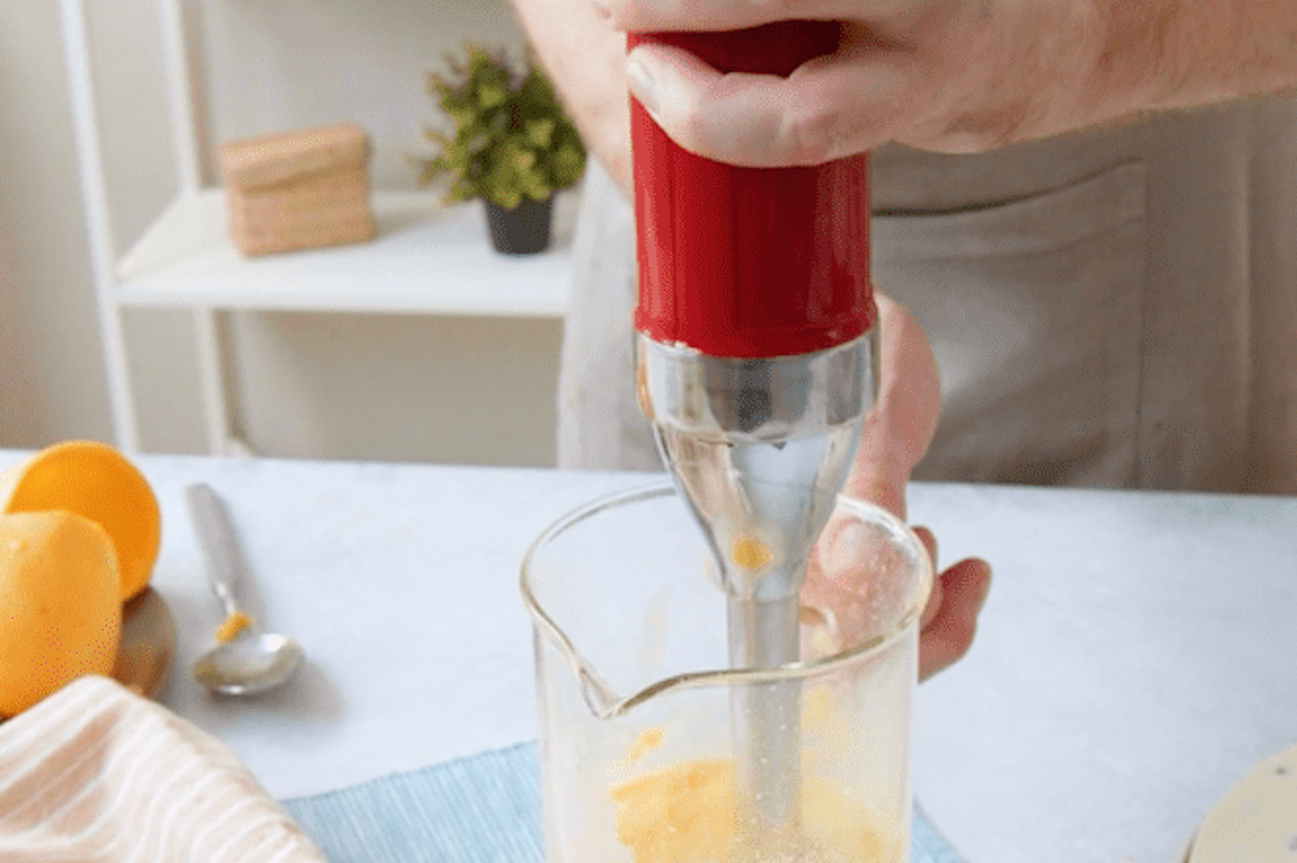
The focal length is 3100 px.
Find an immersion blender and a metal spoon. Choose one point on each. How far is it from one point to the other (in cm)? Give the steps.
Immersion blender: pixel (754, 373), depth ≈ 69.7 cm
Metal spoon: pixel (239, 629), depth ≈ 109.2 cm
Gap across the image ≈ 19.0 cm
Depth gap = 109.2 − 69.7 = 39.5 cm
Total distance = √(gap across the image² + depth gap²) = √(19.0² + 39.5²) = 43.8 cm
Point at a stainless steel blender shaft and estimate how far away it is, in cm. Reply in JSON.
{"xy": [760, 516], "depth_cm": 74.9}
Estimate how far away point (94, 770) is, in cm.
93.8
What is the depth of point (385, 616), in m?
1.128
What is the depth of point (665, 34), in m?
0.686
